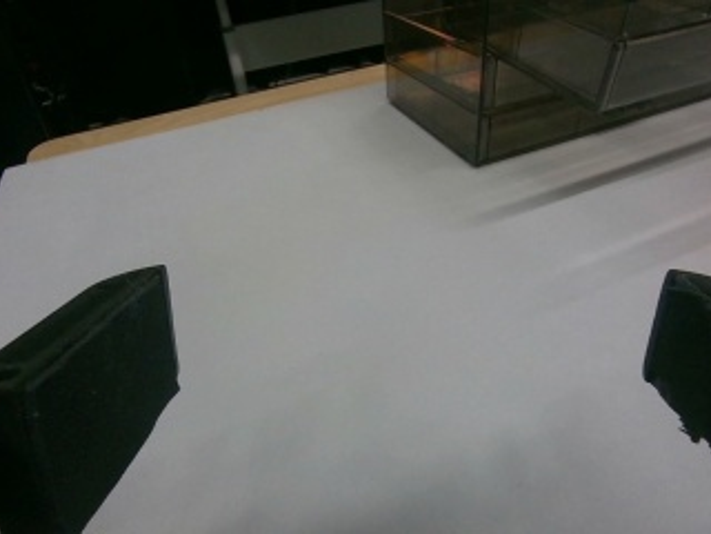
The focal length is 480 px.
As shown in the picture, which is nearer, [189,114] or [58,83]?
[189,114]

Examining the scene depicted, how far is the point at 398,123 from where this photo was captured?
1.217 feet

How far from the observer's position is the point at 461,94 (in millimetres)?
300

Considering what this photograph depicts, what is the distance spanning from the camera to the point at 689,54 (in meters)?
0.211

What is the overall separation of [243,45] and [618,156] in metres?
1.606

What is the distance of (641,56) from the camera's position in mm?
201

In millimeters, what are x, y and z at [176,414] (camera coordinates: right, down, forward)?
(-71, 59, 193)

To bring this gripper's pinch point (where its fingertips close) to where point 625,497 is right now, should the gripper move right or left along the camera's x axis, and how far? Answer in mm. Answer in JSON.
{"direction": "right", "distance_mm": 75}

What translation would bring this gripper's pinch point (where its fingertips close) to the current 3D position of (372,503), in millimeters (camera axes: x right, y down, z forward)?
(-6, 71, 46)

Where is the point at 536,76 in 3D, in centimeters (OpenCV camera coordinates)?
(9.4, -9.9, 24.8)

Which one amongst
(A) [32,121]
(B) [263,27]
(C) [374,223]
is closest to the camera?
(C) [374,223]

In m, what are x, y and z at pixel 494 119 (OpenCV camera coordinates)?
(0.085, -0.090, 0.293)

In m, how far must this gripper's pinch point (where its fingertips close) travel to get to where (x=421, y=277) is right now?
0.128

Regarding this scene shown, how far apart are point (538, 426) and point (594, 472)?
23 mm

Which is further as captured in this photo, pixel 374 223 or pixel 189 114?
pixel 189 114

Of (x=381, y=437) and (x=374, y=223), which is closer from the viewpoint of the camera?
(x=381, y=437)

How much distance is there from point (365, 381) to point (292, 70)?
5.797ft

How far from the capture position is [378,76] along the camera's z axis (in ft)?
1.581

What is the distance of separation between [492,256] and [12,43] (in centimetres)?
134.2

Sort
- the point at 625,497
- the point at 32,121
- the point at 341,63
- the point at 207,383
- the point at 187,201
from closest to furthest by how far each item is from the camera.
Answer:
the point at 625,497, the point at 207,383, the point at 187,201, the point at 32,121, the point at 341,63

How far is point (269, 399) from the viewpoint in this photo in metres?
0.194

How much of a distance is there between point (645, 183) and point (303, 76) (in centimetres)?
169.2

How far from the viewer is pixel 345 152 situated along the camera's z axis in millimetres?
342

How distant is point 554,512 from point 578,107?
0.260 metres

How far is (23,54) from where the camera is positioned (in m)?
1.309

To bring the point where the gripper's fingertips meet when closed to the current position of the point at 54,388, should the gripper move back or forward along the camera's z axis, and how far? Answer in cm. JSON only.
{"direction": "back", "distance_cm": 5.3}

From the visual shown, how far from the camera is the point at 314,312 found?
22.8 centimetres
